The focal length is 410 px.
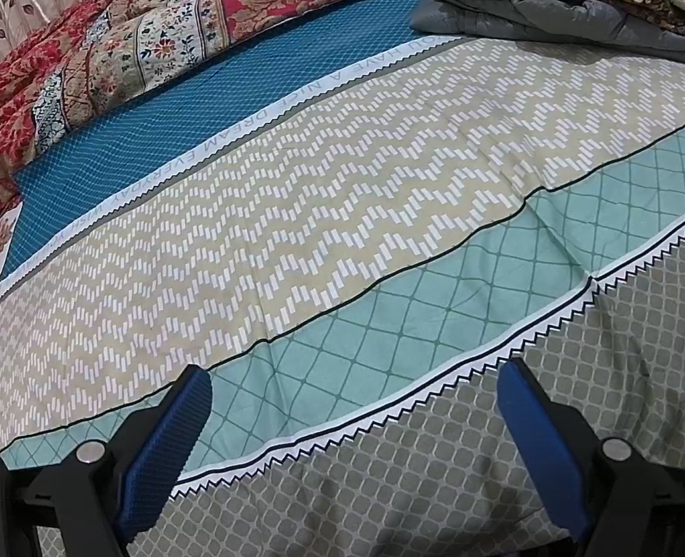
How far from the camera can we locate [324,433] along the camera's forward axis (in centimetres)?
25.0

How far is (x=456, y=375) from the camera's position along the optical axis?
9.48 inches

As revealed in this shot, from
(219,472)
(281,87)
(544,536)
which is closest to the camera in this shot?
(544,536)

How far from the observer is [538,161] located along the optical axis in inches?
12.16

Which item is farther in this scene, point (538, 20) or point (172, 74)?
point (172, 74)

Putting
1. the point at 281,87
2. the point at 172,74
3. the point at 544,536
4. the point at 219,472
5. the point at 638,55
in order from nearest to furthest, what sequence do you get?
the point at 544,536, the point at 219,472, the point at 638,55, the point at 281,87, the point at 172,74

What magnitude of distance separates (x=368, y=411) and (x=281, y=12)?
712 millimetres

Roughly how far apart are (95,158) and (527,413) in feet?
2.52

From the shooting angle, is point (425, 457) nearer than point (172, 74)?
Yes

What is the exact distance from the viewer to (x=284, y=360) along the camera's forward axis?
0.965ft

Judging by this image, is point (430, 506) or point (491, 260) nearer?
point (430, 506)

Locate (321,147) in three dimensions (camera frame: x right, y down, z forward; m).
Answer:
(-0.023, -0.139, 0.417)

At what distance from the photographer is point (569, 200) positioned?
0.919 ft

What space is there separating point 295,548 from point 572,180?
0.34m

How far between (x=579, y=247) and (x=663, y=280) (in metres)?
0.07

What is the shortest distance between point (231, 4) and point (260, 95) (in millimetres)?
280

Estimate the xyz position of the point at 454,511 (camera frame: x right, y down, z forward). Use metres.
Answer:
(0.064, 0.136, 0.204)

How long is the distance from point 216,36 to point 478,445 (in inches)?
30.15

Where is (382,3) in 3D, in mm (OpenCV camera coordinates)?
(71, -490, 609)

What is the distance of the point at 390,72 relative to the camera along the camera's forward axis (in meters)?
0.47

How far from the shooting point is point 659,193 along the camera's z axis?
0.25 m

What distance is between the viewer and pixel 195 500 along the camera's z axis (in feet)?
0.80

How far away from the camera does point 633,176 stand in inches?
10.60
